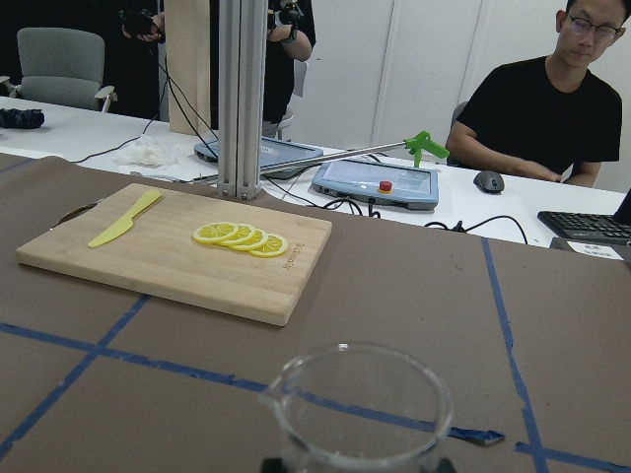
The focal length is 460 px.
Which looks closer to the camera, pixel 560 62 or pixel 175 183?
pixel 175 183

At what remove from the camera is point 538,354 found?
0.483 meters

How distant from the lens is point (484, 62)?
7.657 ft

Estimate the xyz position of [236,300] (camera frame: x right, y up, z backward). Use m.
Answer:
(-0.086, -0.069, -0.486)

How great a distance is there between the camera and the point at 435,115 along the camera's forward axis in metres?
2.496

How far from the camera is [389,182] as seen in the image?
3.447 feet

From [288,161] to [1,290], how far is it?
77.6cm

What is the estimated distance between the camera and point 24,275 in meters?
0.515

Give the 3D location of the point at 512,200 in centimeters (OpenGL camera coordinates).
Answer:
(49.7, 8.8, -116.0)

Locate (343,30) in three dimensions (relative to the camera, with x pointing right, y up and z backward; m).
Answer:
(0.141, 1.075, -2.388)

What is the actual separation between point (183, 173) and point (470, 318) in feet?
2.620

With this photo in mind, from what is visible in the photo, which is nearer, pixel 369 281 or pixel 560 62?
pixel 369 281

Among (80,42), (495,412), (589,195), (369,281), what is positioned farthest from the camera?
(80,42)

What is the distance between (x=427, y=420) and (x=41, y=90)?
8.963 feet

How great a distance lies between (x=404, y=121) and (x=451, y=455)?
2353 millimetres

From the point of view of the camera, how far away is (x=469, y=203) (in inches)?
43.74

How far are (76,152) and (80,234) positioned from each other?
2.331 feet

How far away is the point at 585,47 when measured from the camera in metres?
1.360

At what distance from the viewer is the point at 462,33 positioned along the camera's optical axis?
2.295 meters

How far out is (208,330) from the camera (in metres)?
0.464

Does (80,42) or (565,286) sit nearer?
(565,286)

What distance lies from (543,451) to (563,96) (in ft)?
4.657

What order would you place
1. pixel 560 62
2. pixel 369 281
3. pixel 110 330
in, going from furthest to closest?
pixel 560 62 > pixel 369 281 > pixel 110 330
